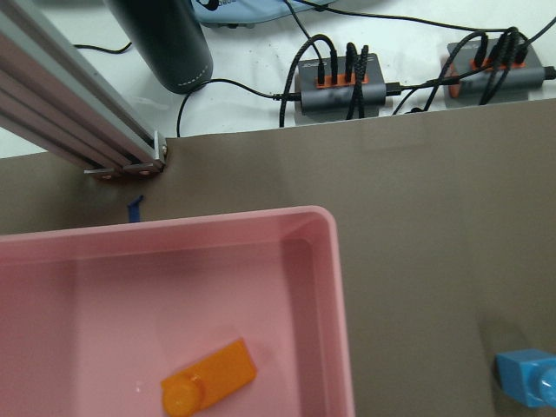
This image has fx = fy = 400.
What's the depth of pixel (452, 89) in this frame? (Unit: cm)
around 46.2 cm
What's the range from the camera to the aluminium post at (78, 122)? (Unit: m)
around 0.252 m
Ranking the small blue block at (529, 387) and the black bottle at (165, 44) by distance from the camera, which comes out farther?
the black bottle
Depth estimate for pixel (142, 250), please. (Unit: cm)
around 34.4 cm
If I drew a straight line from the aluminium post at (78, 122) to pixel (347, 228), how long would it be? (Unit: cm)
around 22.1 cm
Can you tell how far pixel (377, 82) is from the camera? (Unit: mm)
around 449 mm
